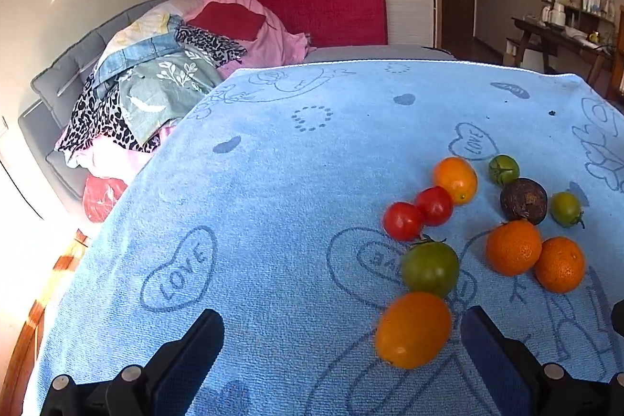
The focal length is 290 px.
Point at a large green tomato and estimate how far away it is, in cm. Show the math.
Pixel: (429, 268)
Edges: (401, 261), (459, 273)
Span in pixels = √((459 - 401)² + (273 - 261)²) = 59 px
Actual span ≈ 3.4 cm
Depth = focal length × actual span / span in pixels = 290 × 3.4 / 59 = 16.7 cm
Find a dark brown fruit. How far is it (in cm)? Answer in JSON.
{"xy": [523, 200], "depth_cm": 19.4}
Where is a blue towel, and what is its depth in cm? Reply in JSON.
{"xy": [273, 208], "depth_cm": 23.0}
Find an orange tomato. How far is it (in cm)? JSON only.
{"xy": [413, 329], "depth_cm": 12.9}
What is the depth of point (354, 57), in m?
1.75
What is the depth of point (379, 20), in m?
2.41
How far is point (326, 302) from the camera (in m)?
0.17
